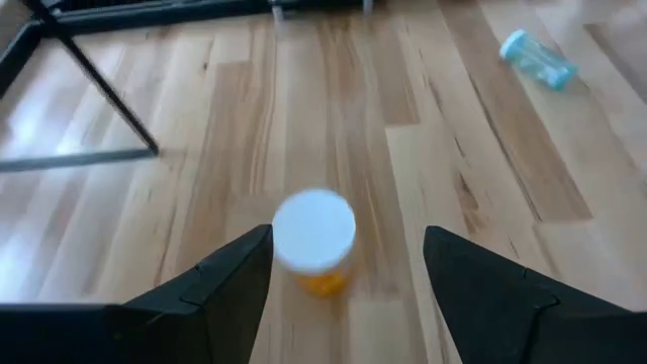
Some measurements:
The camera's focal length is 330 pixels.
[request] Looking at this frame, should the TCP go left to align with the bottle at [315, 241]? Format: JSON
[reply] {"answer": true}
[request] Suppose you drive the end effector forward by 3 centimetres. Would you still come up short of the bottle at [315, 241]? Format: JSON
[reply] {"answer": true}
